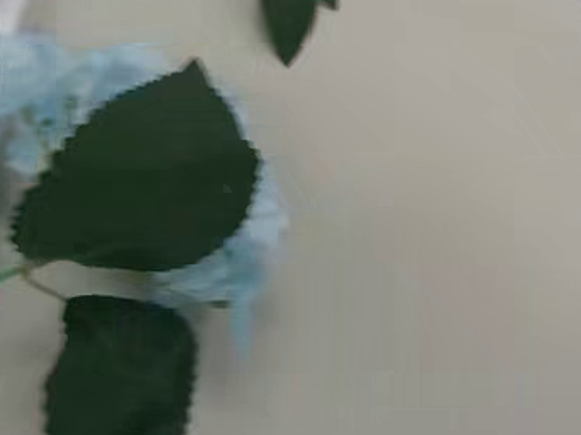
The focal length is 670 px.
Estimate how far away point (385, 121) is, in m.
0.44
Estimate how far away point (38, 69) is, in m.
0.30
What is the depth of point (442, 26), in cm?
49.8
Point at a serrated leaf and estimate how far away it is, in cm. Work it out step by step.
Location: (169, 173)
Edge pixels: (29, 260), (237, 127)
Size in the image = sqrt((237 - 29)**2 + (260 - 127)**2) = 247 px
Real size ~ 8.9 cm
Depth = focal length * real size / size in the image = 670 * 8.9 / 247 = 24.1 cm
